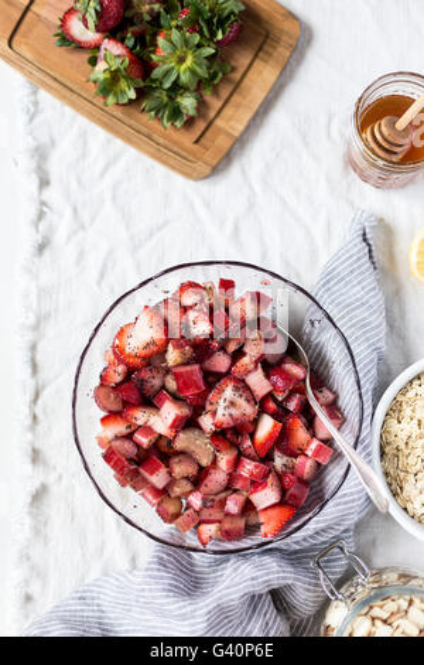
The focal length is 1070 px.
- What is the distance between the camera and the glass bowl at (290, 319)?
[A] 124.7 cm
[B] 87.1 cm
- B
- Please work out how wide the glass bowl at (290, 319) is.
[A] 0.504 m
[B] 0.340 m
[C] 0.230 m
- C
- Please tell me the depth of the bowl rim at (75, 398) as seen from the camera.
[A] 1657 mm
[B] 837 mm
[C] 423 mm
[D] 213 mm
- B
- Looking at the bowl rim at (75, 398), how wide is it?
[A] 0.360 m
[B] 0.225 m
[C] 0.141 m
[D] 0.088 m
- B
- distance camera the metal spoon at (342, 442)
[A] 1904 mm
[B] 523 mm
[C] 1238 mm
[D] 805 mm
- D
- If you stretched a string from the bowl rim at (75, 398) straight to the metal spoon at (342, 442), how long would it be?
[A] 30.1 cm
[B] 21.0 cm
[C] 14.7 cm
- B
